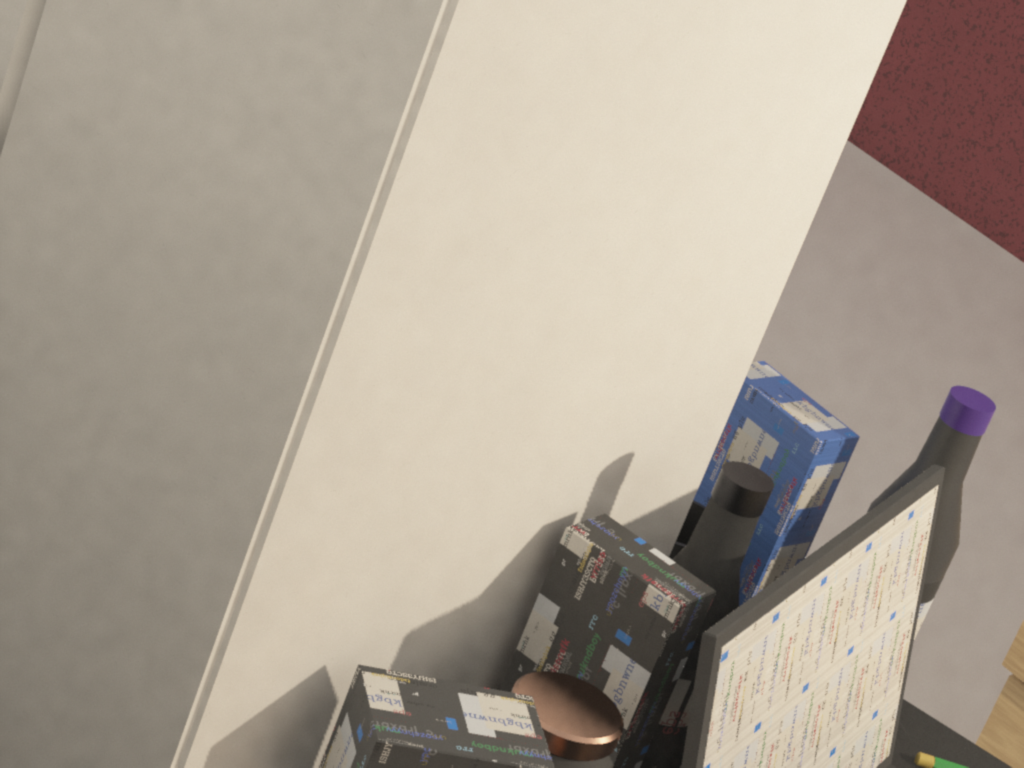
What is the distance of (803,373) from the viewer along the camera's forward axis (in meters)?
4.151

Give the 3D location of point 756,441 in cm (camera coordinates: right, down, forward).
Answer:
(15.2, 3.6, 192.6)

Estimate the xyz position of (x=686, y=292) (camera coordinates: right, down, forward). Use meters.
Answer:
(0.093, -0.049, 1.648)

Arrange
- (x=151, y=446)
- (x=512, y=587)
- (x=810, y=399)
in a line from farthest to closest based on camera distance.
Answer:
1. (x=810, y=399)
2. (x=512, y=587)
3. (x=151, y=446)

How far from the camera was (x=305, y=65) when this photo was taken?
133.4 centimetres

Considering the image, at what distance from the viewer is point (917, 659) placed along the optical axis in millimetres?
3558

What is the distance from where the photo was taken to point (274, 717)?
4.967ft

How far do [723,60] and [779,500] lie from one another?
1.490 ft

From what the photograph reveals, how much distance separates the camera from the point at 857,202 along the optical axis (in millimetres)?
4785

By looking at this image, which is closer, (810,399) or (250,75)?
(250,75)

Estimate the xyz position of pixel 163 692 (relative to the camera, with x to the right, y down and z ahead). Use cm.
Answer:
(-16.3, 14.5, 145.3)

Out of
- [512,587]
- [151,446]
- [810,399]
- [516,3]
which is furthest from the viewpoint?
[810,399]

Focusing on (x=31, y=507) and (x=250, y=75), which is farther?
(x=31, y=507)

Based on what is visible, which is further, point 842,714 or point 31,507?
point 842,714

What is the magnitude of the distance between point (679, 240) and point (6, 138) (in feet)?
1.193

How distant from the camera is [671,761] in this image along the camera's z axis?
173.7 centimetres

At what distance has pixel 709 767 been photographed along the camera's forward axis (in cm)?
161.5

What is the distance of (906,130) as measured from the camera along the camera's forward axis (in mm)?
4933

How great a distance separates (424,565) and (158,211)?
0.263 m

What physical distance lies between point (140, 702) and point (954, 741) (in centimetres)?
70.3

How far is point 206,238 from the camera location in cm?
138.3

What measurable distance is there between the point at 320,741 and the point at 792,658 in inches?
10.90

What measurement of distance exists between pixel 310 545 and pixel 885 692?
0.533m
